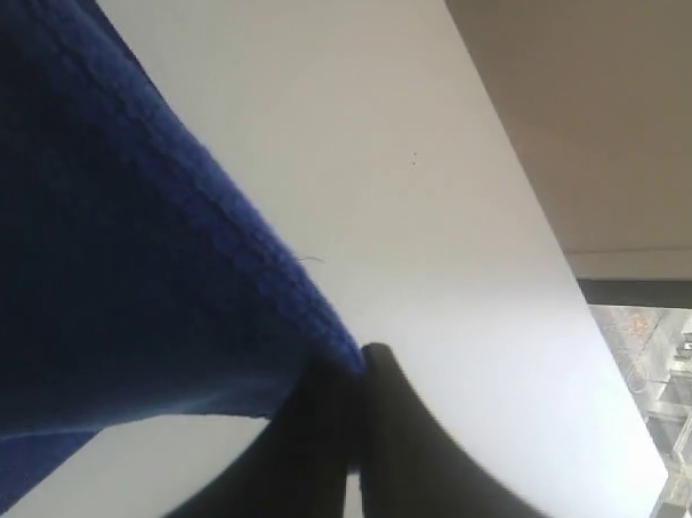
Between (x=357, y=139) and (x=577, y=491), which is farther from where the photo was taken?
(x=577, y=491)

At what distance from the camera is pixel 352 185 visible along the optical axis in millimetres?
345

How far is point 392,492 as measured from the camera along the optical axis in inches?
2.70

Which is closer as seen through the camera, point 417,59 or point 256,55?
point 256,55

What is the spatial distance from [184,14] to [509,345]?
30.8 cm

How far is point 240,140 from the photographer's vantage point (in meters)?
0.303

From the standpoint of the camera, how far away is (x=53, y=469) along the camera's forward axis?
0.794ft

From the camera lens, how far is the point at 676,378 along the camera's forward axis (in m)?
1.947

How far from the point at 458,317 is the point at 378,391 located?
305 mm

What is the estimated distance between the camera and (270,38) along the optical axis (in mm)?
318

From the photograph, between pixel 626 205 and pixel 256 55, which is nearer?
pixel 256 55

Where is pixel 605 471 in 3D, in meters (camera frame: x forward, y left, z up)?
(0.477, -0.216, -0.176)

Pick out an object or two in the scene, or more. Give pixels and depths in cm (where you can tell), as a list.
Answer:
- white table (444, 237): 38.8 cm
- blue towel (102, 250)

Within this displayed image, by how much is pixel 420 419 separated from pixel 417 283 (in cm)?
28.6

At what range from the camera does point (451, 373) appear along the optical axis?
383mm

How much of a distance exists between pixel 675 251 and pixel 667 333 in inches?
53.16

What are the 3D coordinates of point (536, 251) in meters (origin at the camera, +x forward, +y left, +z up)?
(0.445, -0.150, 0.006)

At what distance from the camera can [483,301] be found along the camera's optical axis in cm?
40.6
